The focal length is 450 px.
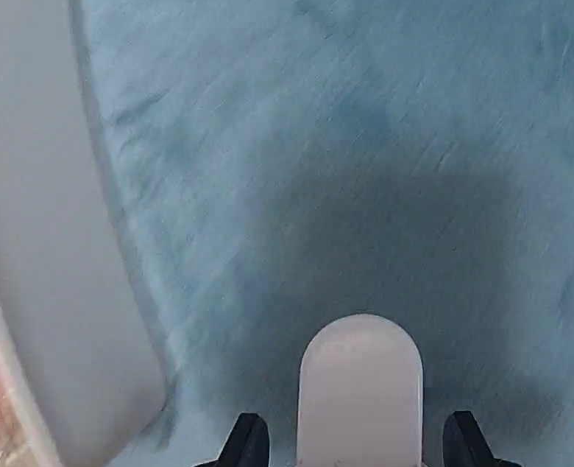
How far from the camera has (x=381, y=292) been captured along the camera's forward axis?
15.4cm

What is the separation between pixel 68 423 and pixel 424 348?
121 mm

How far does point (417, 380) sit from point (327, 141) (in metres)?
0.089

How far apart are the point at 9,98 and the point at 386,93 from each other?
133mm

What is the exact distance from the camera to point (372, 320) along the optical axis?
11.6 centimetres

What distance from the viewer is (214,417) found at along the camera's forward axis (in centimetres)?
18.2

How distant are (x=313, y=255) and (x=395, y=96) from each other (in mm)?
64

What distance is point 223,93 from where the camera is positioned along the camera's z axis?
0.171 meters

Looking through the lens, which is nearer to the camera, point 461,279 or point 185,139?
point 461,279

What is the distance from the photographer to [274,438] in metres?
0.172

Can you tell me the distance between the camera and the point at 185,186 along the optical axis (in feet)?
0.587

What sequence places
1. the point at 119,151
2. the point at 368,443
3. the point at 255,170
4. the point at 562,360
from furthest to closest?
1. the point at 119,151
2. the point at 255,170
3. the point at 562,360
4. the point at 368,443

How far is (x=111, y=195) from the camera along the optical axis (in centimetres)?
18.4

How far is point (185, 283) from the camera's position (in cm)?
18.1

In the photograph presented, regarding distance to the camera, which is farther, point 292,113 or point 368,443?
point 292,113

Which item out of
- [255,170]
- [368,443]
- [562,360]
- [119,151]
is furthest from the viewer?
[119,151]

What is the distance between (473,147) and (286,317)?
9.0cm

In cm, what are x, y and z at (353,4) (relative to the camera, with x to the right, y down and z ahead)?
(2.1, -8.6, 15.2)

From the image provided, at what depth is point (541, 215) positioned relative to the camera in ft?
0.439

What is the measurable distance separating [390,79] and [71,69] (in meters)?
0.135

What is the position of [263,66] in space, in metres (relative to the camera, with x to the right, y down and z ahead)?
(-0.010, -0.064, 0.165)

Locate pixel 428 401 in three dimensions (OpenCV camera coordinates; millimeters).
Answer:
(51, 60, 150)

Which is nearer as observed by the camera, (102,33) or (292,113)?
(292,113)
